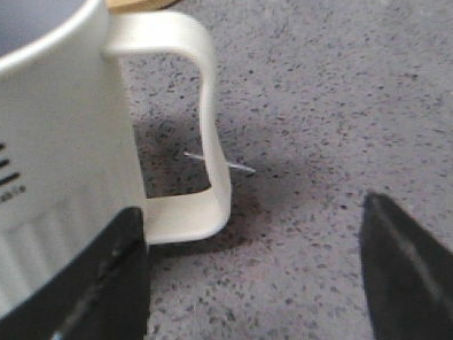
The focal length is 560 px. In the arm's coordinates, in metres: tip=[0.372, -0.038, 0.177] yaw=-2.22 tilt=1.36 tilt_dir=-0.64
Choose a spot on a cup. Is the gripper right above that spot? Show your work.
Cup: pixel (10, 163)
Spot straight below the gripper: below the picture
Offset right in the picture ≈ -0.053 m
Offset up in the picture ≈ 0.015 m
Picture right, in the arm's axes = (cos(yaw), sin(yaw)) = (cos(-2.22), sin(-2.22)) = (-0.605, -0.797)
Picture up, in the arm's axes = (-sin(yaw), cos(yaw)) = (0.797, -0.605)
Move = offset right * picture right + offset up * picture up = -0.053 * (-0.605, -0.797) + 0.015 * (0.797, -0.605) = (0.044, 0.033) m
Goal = tip + move = (0.372, -0.038) + (0.044, 0.033) = (0.416, -0.005) m
Distance to move = sqrt(0.044^2 + 0.033^2) = 0.055 m
Lined up (within 0.02 m)? 0.055 >= 0.02, so no
